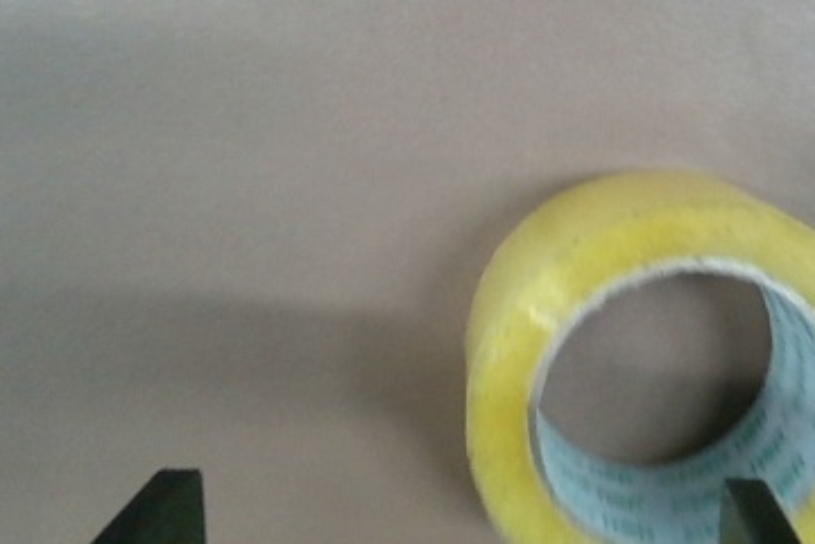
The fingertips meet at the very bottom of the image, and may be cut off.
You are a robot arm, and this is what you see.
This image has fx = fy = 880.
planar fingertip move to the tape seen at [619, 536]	3.6 cm right, 3.1 cm down
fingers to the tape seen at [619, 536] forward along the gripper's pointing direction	5.8 cm
